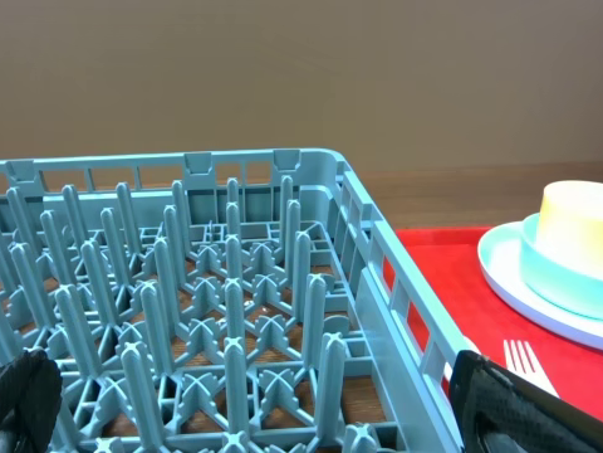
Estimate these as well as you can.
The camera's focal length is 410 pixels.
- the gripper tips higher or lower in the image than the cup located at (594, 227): lower
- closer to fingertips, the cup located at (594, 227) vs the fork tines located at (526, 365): fork tines
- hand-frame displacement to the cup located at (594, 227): 26.4 cm right; 6.5 cm down; 21.1 cm forward
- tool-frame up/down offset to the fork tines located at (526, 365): 15.2 cm down
